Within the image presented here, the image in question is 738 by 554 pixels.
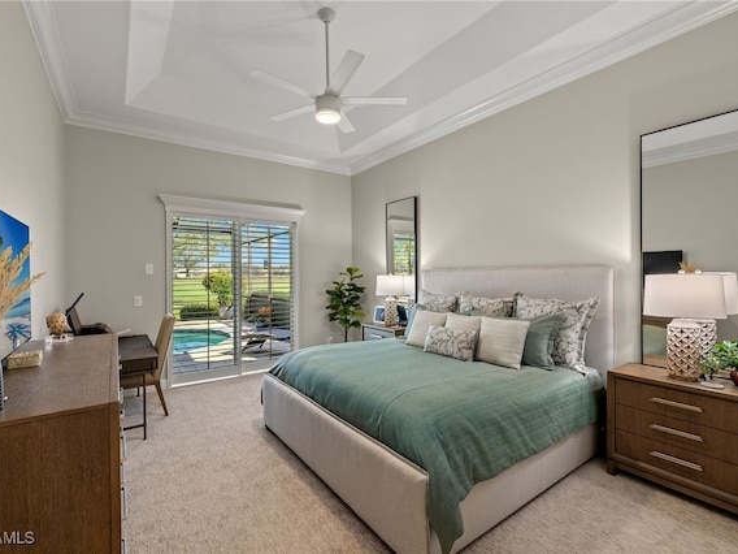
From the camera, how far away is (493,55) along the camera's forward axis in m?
2.94

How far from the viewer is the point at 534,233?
3.41 meters

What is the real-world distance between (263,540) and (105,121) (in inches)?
169

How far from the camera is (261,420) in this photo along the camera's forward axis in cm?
341

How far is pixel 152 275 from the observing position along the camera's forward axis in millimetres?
4259

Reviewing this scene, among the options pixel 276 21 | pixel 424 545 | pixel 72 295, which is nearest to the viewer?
pixel 424 545

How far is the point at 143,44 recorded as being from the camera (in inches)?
111

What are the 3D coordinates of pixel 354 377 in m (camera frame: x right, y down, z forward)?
(-0.10, 0.65, 2.39)

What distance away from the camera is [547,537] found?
75.4 inches

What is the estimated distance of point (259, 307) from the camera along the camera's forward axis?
494 cm

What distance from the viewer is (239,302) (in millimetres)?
4742

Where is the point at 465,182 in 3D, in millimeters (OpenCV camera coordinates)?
(1042, -1018, 4023)

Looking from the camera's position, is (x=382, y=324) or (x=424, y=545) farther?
(x=382, y=324)

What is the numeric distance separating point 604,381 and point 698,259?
41.4 inches

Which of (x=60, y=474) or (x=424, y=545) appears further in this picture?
(x=424, y=545)

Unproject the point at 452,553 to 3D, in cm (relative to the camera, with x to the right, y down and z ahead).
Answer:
(40, 133, 180)

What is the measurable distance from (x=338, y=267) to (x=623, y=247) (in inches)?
147

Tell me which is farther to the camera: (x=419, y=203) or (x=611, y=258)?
(x=419, y=203)

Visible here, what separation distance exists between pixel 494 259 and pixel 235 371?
346 centimetres

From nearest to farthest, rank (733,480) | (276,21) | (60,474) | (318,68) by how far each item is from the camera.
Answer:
(60,474)
(733,480)
(276,21)
(318,68)

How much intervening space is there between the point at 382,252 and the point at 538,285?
7.68ft

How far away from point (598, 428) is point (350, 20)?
339 cm

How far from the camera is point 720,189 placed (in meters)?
2.39
